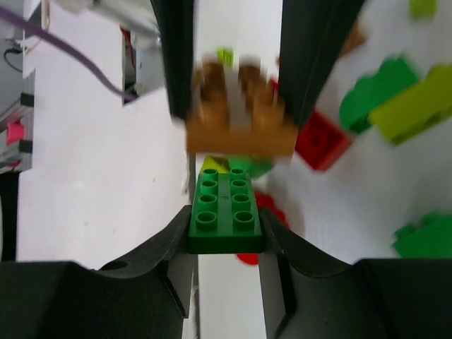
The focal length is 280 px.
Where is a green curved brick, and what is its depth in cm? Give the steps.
Position in the image: (396, 75)
Endpoints: (360, 78), (383, 102)
Apparent size = sqrt((383 - 360)^2 + (102 - 78)^2) = 33 px
True size ≈ 2.0 cm
Depth = focal length * true size / apparent size = 280 * 2.0 / 33 = 17.0 cm
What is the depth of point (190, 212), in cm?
13.4
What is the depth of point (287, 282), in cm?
7.2
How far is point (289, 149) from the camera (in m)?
0.083
